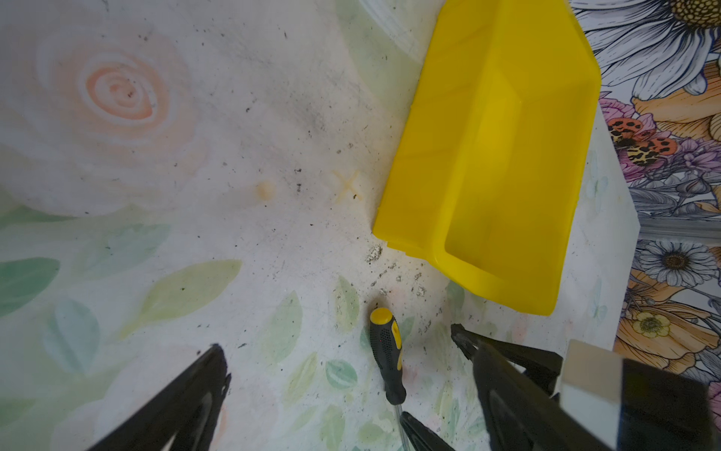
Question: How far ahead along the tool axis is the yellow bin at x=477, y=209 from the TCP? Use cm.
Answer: Something like 20.1cm.

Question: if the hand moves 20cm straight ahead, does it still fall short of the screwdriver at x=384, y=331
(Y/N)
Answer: N.

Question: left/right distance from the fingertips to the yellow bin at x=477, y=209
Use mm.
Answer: Roughly 147mm right.

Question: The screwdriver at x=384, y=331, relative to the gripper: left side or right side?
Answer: The answer is right.

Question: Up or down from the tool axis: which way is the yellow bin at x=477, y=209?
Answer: In the tool frame, the vertical direction toward the yellow bin at x=477, y=209 is down.

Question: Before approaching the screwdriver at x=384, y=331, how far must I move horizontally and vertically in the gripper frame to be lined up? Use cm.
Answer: It's 2.7cm right and 7.7cm down in the gripper's frame.

